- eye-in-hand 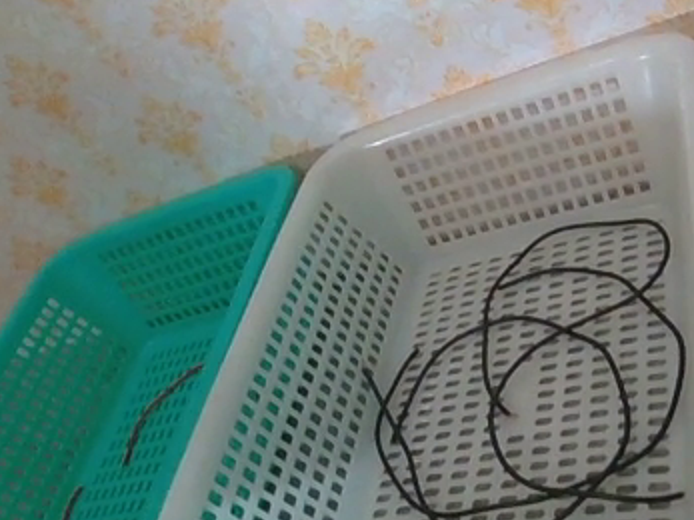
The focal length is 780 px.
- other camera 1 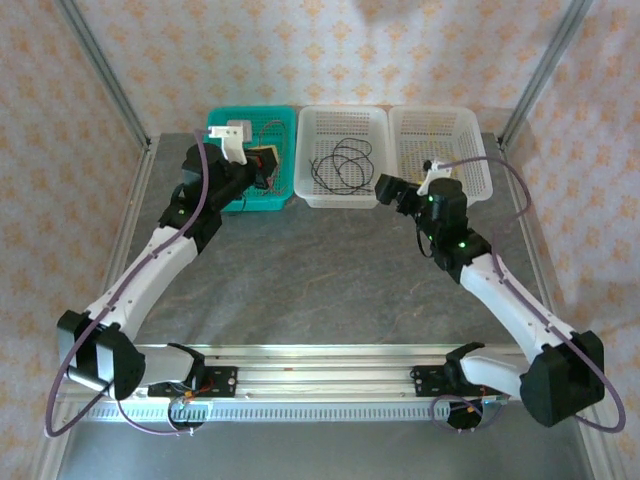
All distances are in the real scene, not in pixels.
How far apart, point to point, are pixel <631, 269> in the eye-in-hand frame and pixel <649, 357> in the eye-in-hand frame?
It comes to 2.9 inches.
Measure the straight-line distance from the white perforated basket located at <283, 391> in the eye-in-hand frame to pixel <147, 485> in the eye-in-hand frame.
About 7.4 inches.
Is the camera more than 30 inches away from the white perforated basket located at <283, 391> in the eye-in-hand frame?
no
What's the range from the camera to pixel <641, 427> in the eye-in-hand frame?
Estimated at 14.9 inches.
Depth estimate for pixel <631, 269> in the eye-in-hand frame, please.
It's about 18.2 inches away.
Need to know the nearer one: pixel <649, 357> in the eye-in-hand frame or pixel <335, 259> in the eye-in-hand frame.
Pixel <649, 357> in the eye-in-hand frame is in front.
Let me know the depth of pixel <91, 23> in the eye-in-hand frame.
I'd estimate 21.7 inches.
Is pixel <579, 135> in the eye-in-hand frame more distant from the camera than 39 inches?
no
